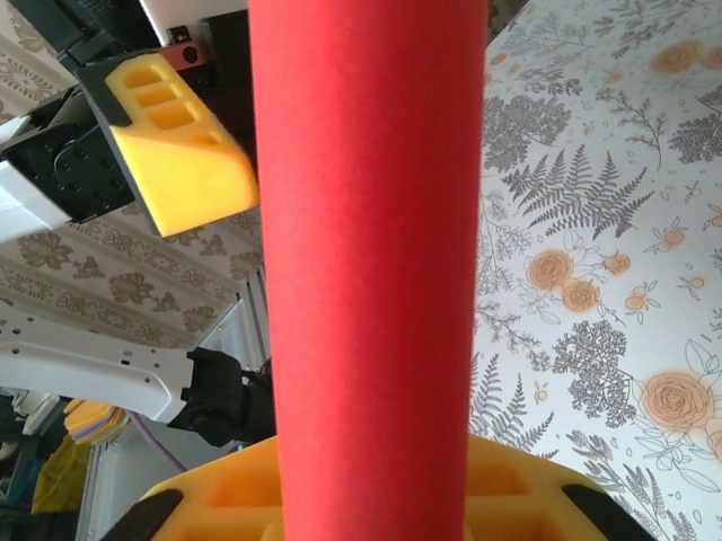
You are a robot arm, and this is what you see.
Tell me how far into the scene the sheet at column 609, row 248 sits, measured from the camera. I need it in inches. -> Roughly 14.8 inches
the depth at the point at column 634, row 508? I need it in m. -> Roughly 0.285 metres
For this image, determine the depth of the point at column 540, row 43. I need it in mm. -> Roughly 562 millimetres
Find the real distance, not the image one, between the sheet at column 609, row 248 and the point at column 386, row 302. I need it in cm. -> Roughly 39.6 centimetres
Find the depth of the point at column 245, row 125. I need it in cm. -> Roughly 18.4 centimetres
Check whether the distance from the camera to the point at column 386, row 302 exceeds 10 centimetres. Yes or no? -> No
